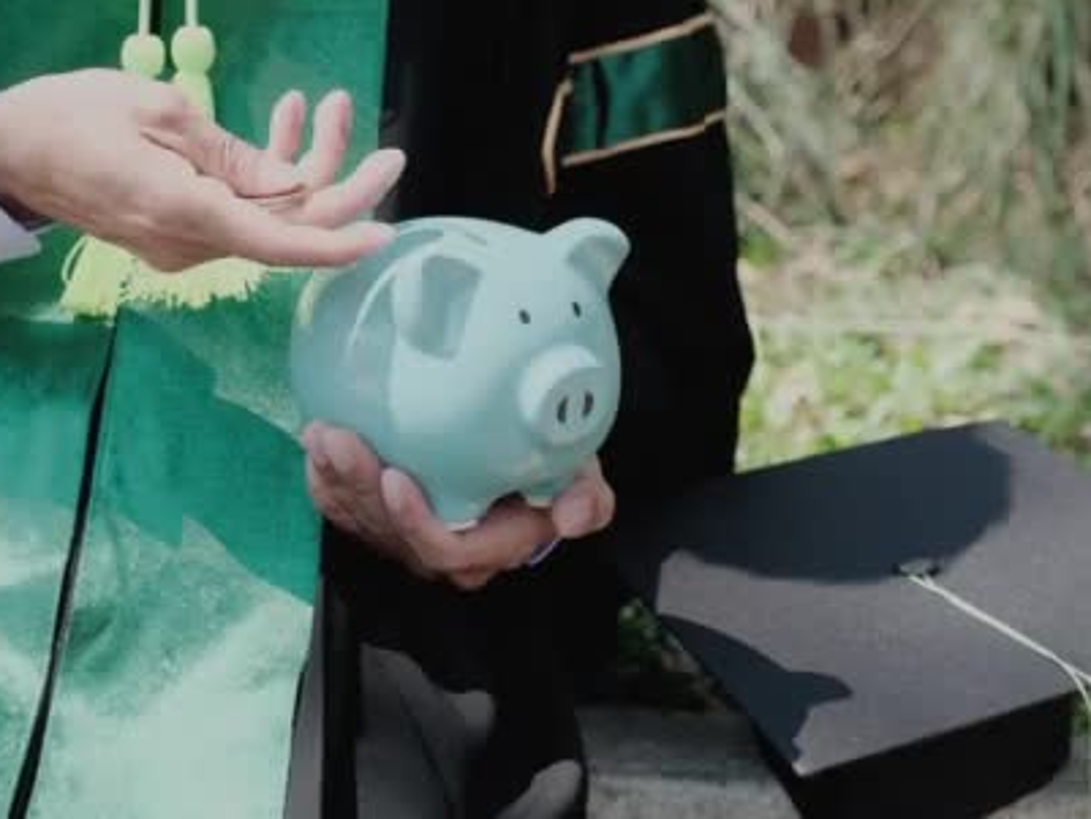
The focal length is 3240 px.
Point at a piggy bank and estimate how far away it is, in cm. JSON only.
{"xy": [469, 357], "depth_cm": 122.6}
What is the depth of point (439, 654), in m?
1.320
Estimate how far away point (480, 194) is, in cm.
140.5
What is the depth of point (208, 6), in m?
1.338
